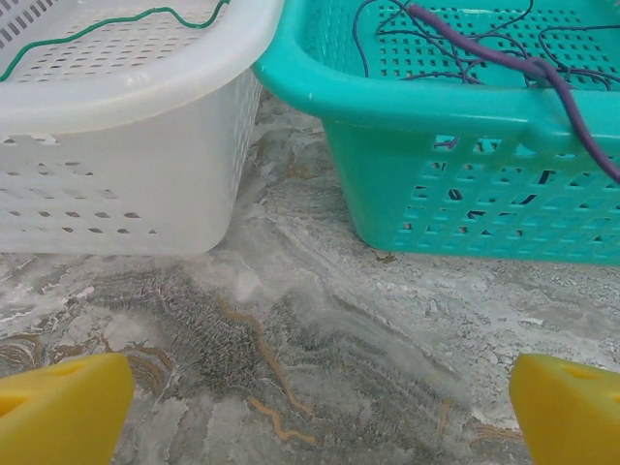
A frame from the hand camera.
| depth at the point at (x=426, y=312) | 16.2 centimeters |
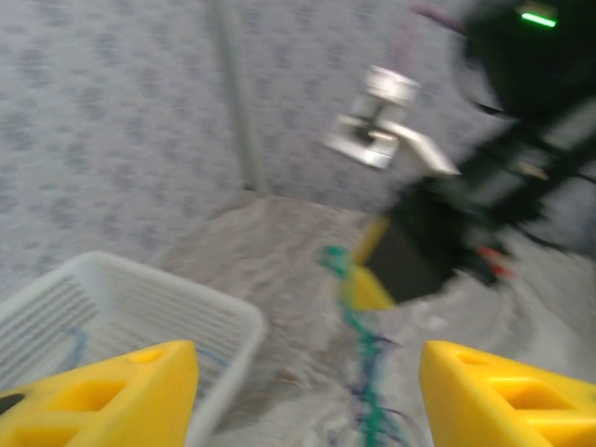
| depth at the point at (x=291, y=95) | 76.7 centimeters |
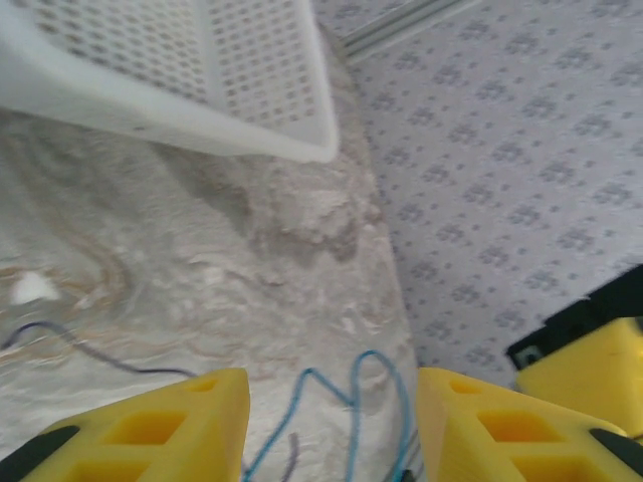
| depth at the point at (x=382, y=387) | 55.3 centimeters |
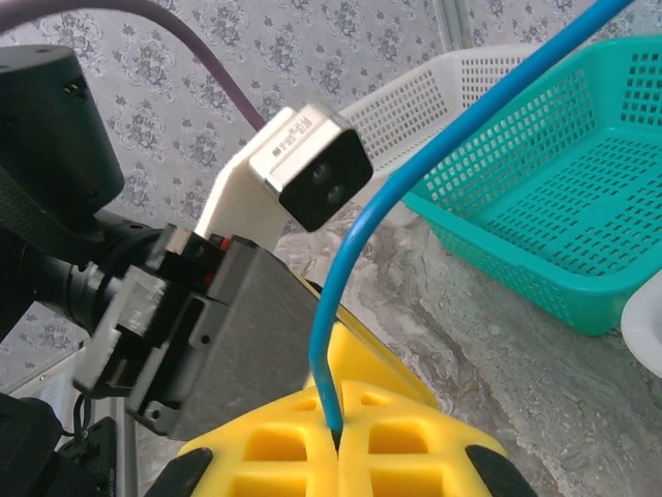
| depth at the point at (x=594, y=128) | 51.3 centimeters |
